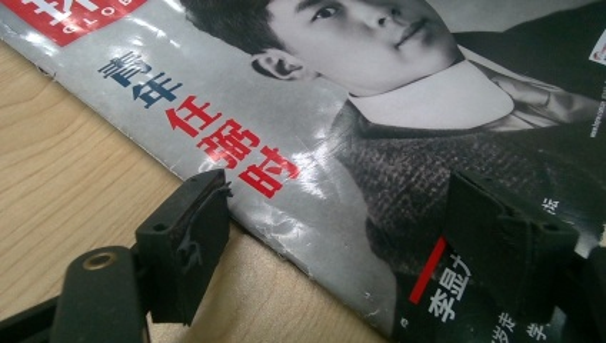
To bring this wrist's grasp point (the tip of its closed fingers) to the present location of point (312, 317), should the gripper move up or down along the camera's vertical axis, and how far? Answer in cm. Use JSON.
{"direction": "down", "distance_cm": 3.6}

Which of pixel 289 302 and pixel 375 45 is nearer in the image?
pixel 289 302

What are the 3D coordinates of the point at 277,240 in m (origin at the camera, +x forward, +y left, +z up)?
(0.100, 0.008, -0.022)

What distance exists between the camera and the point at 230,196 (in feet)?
0.343

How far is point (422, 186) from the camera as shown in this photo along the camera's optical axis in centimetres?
11.0

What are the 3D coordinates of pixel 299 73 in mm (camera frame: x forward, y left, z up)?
(134, 2, 42)

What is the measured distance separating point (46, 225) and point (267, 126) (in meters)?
0.082

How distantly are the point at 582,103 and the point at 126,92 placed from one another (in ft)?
0.616

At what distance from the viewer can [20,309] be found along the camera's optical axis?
9.0 cm

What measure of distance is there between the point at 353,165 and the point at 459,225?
0.042 metres

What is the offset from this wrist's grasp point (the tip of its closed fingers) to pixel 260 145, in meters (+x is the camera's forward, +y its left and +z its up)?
(0.002, 0.025, 0.017)

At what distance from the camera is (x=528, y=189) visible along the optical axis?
3.88 inches

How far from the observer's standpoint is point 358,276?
95 mm

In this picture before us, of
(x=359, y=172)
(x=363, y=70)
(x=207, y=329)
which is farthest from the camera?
(x=363, y=70)

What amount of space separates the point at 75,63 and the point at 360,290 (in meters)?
0.144

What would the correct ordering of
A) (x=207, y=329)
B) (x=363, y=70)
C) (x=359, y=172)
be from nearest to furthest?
(x=207, y=329) < (x=359, y=172) < (x=363, y=70)

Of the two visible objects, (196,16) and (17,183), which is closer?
(17,183)

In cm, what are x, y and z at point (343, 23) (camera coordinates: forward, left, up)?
(15.1, -2.0, 7.2)

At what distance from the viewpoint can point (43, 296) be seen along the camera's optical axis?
9.2 cm

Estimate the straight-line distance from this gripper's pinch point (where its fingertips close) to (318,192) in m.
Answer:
0.007

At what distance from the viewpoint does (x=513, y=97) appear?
0.131 m

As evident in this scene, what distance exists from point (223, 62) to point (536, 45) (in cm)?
14.8

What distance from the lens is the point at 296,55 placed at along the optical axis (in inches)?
5.48

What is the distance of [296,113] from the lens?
0.124 metres

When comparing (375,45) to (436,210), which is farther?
(375,45)

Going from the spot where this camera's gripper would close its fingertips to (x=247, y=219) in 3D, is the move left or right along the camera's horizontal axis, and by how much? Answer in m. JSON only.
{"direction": "left", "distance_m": 0.028}

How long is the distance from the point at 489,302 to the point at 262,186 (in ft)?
0.245
